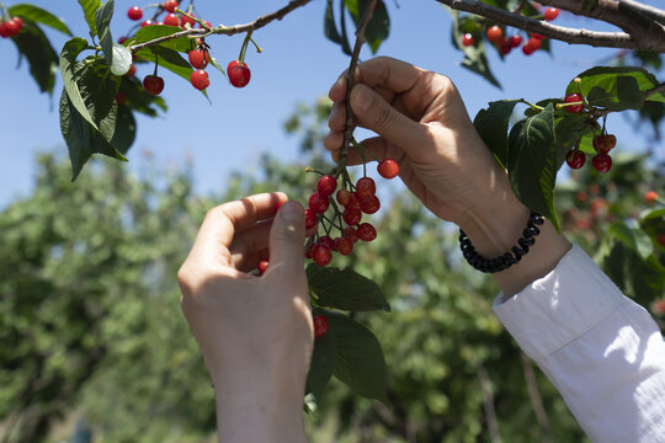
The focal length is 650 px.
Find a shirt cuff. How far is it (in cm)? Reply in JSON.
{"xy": [559, 305], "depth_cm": 51.7}
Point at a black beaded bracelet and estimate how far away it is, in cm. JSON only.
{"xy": [506, 256], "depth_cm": 53.3}
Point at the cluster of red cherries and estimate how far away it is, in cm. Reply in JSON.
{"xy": [345, 215], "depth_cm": 49.7}
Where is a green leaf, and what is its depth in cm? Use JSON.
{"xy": [535, 163], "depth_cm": 43.4}
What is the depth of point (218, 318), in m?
0.410
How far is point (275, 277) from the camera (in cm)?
41.6
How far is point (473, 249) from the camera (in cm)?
57.2
